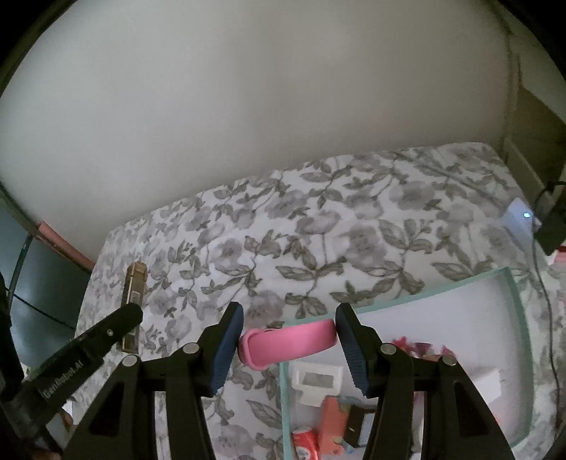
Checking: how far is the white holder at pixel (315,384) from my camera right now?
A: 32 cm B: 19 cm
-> B
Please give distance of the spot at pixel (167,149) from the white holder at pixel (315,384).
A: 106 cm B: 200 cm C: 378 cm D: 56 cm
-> D
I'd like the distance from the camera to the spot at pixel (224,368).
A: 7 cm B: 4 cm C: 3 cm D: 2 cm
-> A
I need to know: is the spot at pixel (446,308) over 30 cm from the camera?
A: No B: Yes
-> A
